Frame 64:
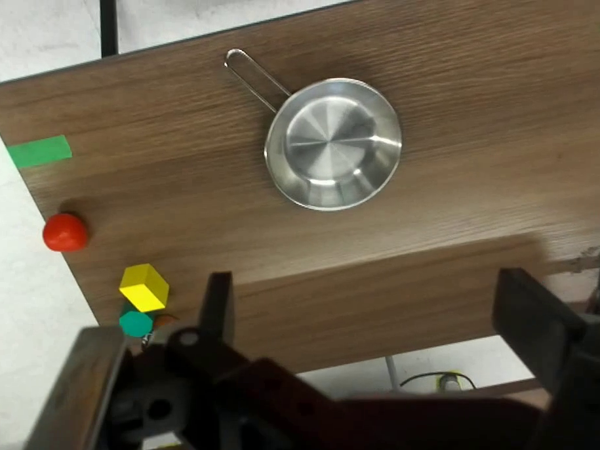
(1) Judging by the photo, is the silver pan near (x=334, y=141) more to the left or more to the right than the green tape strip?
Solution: right
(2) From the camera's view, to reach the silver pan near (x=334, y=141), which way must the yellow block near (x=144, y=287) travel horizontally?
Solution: right
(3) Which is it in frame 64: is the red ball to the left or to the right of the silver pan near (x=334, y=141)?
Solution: left
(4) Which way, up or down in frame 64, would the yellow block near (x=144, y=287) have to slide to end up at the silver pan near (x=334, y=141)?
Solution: up
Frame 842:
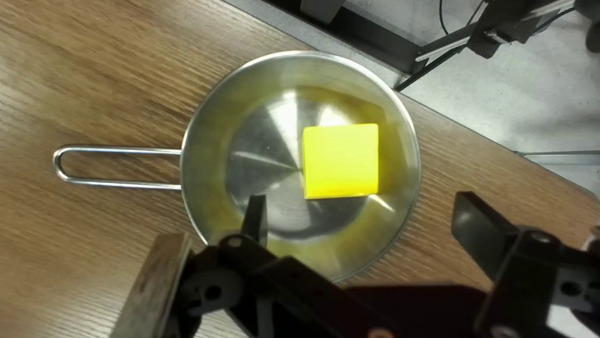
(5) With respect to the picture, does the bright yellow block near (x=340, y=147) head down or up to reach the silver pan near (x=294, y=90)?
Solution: up
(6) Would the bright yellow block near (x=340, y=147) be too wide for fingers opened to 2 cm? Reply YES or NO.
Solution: YES
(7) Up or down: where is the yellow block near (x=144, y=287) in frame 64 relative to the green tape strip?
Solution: down
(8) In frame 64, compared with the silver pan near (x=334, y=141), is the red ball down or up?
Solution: down
